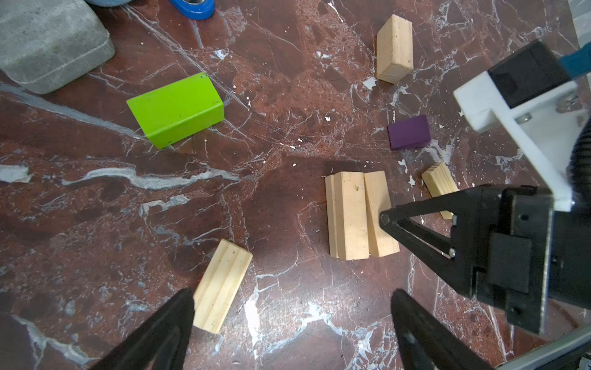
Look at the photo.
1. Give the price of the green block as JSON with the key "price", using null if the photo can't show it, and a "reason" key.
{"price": null, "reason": "The photo can't show what the block cost."}
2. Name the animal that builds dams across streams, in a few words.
The beaver
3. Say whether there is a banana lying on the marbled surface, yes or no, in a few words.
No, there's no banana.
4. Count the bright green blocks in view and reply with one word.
One
5. More than 5 cm wide: is that true of the loose pale block at (220, 285)? Return JSON.
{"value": false}
